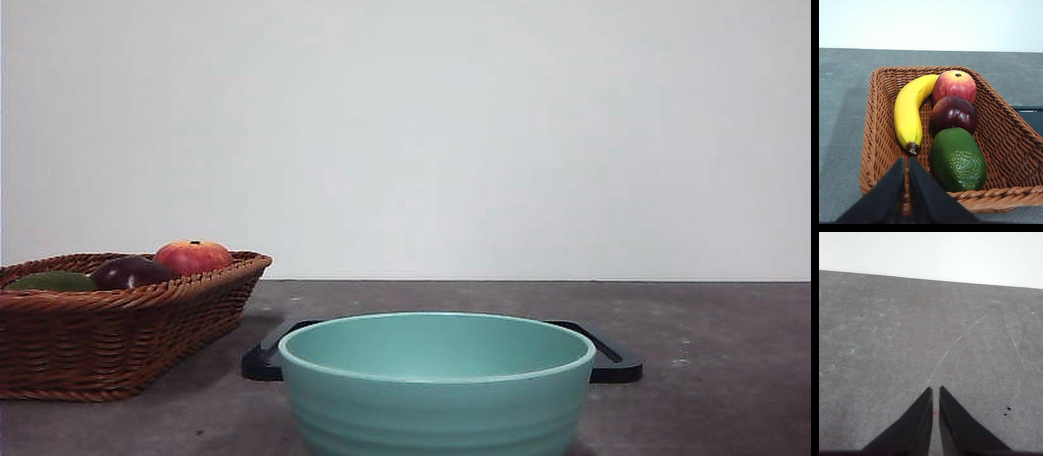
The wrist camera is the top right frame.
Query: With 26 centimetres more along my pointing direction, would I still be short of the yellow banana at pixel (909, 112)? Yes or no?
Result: No
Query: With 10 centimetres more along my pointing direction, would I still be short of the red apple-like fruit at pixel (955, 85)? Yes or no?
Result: Yes
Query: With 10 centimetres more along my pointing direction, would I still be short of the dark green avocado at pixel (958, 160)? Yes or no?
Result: No
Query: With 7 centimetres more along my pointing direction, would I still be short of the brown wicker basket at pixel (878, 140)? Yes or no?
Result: Yes
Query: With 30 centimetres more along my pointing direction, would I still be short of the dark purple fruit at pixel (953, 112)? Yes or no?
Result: No
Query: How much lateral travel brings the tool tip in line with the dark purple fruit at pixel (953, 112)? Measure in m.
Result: right 0.060
